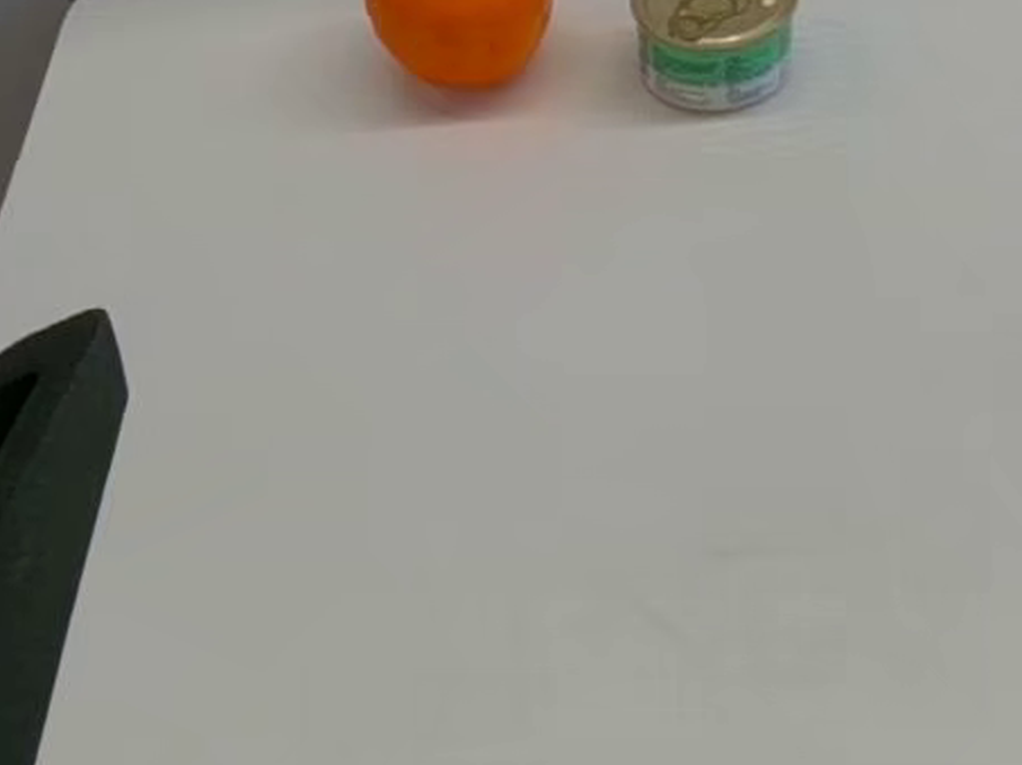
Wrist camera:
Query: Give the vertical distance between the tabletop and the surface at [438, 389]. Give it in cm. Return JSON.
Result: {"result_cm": 0}
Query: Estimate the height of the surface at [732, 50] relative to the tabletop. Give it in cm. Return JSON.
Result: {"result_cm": 3}
